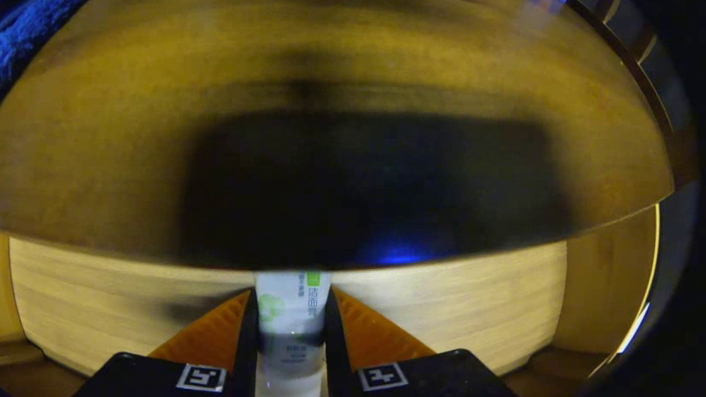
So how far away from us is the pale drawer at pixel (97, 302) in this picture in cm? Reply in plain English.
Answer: The pale drawer at pixel (97, 302) sits about 11.0 centimeters away.
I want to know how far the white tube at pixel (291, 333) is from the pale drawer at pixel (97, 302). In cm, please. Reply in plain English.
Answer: That's roughly 12.9 centimeters.
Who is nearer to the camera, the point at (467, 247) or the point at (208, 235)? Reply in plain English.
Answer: Going with the point at (208, 235).
